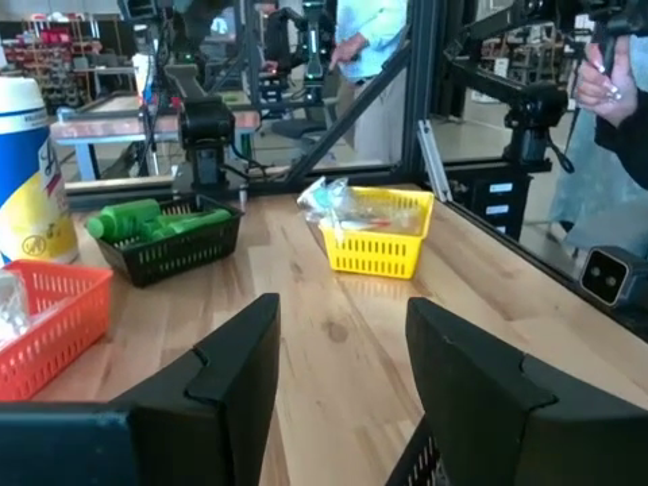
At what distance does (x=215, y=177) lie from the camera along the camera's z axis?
0.719 m

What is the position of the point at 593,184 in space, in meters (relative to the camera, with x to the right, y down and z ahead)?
(1.396, -0.305, 2.317)

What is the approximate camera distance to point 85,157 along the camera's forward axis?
1.617 meters

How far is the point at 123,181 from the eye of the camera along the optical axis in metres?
0.824

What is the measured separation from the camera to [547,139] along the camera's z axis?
820 millimetres

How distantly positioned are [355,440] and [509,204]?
26.95 inches

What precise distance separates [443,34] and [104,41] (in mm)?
4717

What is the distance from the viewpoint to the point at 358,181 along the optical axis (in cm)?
77.7

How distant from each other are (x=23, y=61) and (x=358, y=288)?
5.147m

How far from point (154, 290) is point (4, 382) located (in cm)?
18.2

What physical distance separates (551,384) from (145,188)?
771 millimetres

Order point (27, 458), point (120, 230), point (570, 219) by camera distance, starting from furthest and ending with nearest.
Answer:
1. point (570, 219)
2. point (120, 230)
3. point (27, 458)

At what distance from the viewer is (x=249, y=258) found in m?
0.530

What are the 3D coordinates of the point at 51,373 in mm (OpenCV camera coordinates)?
(-213, 102, 330)

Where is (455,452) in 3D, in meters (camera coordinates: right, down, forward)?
(0.024, 0.039, 0.081)

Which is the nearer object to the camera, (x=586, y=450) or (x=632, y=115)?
(x=586, y=450)

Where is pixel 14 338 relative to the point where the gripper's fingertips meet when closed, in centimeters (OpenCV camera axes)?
(-22.5, 4.7, 18.7)

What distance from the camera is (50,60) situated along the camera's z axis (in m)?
4.269

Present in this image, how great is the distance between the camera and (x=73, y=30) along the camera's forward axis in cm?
423.5

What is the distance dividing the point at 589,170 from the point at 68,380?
102.01 inches

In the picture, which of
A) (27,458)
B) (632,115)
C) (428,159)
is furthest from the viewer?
(428,159)

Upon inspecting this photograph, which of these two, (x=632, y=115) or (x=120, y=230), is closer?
(x=120, y=230)

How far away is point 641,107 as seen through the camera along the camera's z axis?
538 mm

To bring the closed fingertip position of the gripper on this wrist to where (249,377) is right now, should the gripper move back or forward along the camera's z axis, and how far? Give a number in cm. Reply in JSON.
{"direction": "back", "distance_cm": 3.9}

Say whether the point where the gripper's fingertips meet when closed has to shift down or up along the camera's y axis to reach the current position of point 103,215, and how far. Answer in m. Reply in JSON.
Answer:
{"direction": "up", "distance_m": 0.049}

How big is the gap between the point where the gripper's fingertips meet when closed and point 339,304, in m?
0.329

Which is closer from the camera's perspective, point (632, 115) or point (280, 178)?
point (632, 115)
